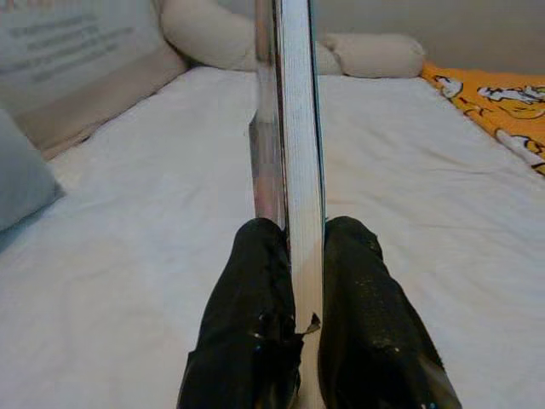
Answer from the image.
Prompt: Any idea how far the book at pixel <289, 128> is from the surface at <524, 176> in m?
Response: 0.583 m

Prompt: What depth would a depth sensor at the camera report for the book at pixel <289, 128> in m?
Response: 0.093 m

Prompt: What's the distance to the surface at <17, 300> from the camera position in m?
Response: 0.304 m

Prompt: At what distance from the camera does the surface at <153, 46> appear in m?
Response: 0.855 m

